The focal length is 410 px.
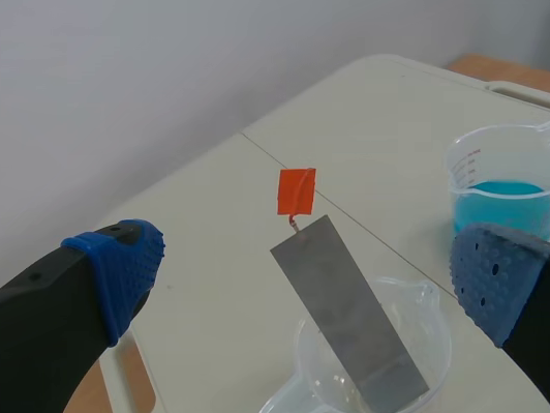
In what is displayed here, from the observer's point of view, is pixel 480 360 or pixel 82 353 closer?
pixel 82 353

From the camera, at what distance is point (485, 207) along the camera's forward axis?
0.31m

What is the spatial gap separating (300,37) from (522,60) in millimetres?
782

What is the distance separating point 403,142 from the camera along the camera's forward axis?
0.49m

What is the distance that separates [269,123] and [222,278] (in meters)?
0.28

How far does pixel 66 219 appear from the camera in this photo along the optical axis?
27.03 inches

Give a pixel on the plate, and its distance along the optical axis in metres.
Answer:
(348, 313), 0.269 metres

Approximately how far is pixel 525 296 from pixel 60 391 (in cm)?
9.8

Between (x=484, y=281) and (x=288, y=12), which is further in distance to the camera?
(x=288, y=12)

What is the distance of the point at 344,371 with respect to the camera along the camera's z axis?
29.0 cm

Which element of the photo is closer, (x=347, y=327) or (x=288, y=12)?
(x=347, y=327)

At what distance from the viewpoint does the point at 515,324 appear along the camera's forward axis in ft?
0.29

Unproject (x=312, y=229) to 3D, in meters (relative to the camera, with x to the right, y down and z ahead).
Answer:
(0.024, 0.015, 0.264)

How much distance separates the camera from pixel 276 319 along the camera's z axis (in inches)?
14.65

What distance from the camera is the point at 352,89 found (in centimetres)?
61.0

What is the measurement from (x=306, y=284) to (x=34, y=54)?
523 millimetres

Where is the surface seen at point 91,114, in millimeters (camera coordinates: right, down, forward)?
(-285, -143, 631)

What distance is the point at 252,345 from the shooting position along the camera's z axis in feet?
1.18
